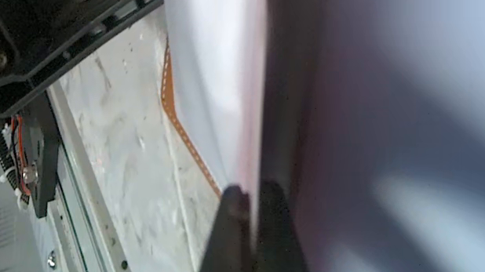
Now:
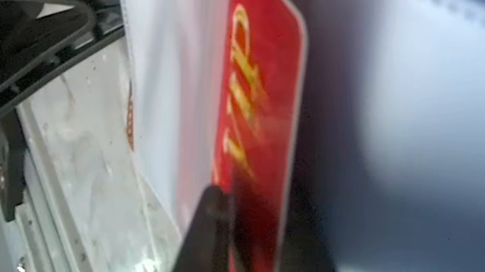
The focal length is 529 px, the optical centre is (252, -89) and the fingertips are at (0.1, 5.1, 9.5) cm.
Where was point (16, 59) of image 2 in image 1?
[65, 32]
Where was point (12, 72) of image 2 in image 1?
[64, 41]
